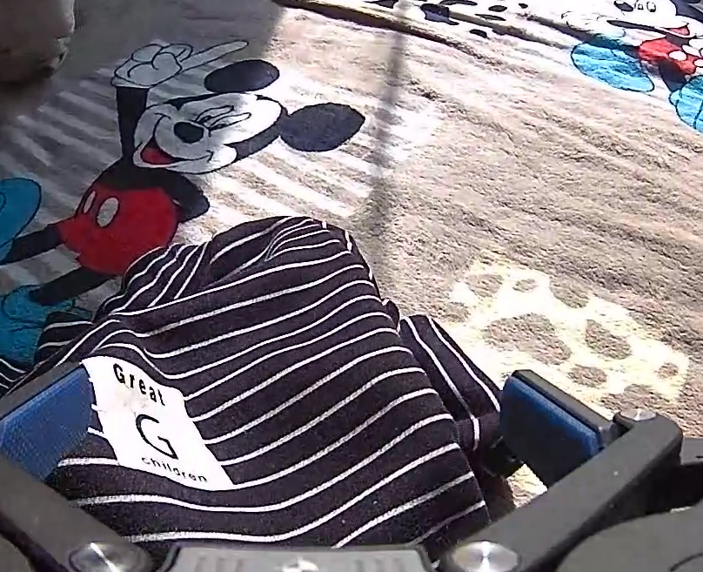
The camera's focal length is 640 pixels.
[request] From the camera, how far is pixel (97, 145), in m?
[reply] 0.446 meters
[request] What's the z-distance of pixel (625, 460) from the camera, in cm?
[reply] 8.0 centimeters
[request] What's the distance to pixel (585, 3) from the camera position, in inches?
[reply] 25.7 inches
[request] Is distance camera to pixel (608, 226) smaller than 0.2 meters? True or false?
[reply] false
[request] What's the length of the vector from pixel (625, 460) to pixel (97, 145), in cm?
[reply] 44.7 centimeters
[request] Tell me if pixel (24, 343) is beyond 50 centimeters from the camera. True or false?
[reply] false
